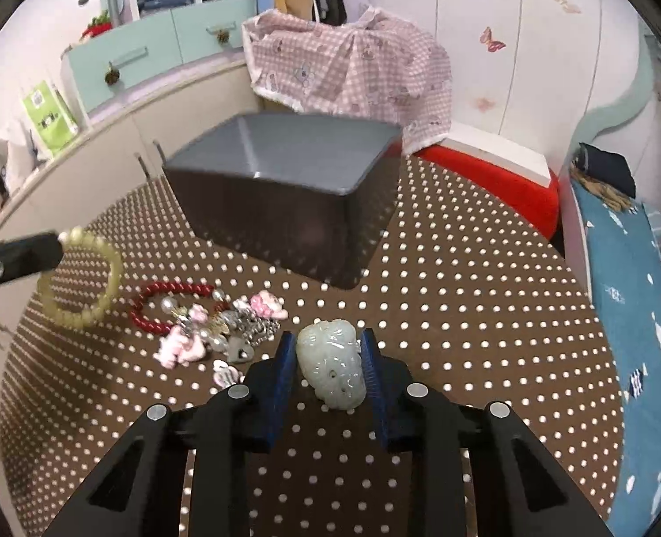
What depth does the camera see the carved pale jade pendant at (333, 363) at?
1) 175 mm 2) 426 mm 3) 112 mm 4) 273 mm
3
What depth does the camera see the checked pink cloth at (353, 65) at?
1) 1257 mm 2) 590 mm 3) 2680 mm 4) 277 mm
2
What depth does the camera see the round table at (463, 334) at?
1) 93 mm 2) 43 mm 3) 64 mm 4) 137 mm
4
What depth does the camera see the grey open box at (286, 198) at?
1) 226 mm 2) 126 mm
2
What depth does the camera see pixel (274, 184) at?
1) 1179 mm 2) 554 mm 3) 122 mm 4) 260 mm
3
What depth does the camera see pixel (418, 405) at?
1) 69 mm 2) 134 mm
1
